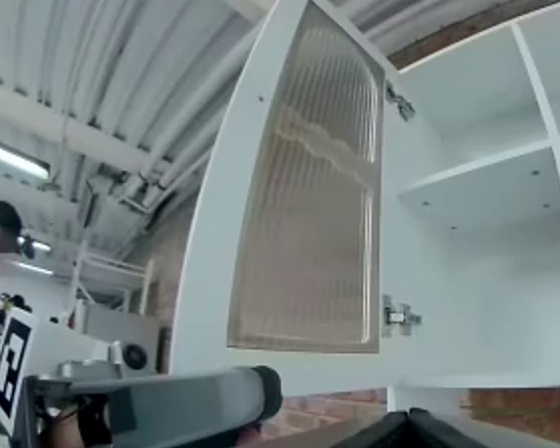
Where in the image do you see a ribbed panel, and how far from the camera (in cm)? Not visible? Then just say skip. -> (306, 201), 38.4 centimeters
